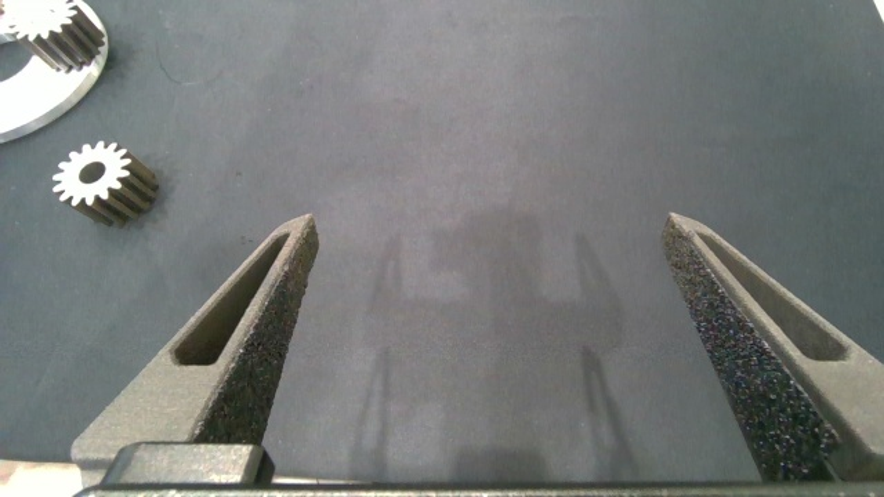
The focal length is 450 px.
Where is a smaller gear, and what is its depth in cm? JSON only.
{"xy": [105, 187], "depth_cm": 24.5}
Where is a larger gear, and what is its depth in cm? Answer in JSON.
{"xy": [50, 25], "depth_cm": 28.4}
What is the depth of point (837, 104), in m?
0.279
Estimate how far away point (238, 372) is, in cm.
7.8
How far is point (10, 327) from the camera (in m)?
0.241
